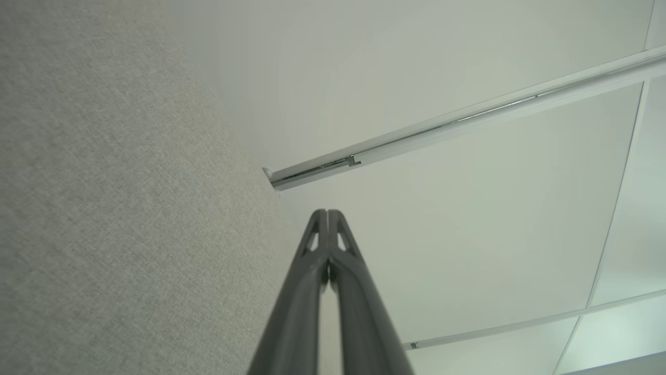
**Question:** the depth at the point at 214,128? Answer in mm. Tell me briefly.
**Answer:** Somewhere near 310 mm.

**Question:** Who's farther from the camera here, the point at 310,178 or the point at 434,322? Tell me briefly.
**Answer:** Farther: the point at 434,322

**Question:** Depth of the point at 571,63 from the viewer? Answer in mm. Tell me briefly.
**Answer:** Depth: 608 mm.

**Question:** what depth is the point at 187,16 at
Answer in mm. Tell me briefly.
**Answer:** 559 mm or so.

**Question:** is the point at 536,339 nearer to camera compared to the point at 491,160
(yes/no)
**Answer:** No

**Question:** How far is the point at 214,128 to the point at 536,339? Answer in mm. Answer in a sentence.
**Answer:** They're about 1625 mm apart.

